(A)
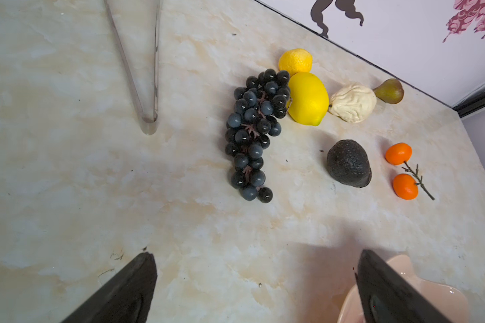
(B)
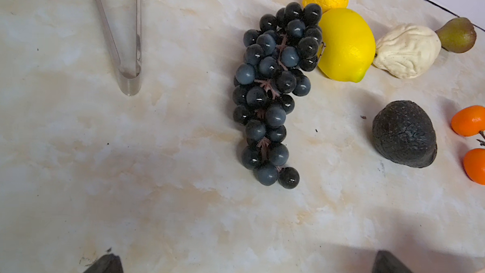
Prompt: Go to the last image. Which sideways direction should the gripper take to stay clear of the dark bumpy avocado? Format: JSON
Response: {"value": "left"}

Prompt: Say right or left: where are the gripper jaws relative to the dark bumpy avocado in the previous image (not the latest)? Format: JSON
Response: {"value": "left"}

